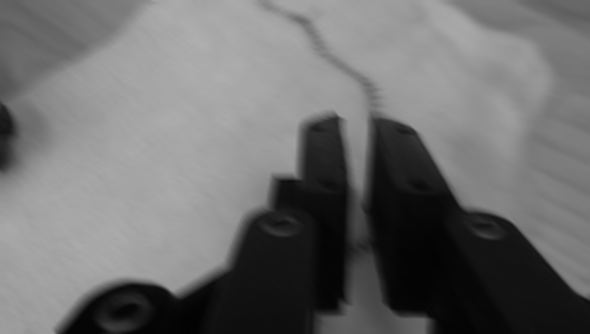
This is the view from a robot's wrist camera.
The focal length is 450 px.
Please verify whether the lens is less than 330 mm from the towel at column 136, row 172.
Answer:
yes
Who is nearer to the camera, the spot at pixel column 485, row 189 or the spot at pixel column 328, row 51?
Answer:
the spot at pixel column 485, row 189
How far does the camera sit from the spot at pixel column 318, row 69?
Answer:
146 mm
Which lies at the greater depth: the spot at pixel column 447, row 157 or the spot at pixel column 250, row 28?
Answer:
the spot at pixel column 250, row 28
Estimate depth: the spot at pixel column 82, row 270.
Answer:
110 mm
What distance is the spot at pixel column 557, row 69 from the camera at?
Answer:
138 mm
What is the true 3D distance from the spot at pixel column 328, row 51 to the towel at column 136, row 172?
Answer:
72 mm
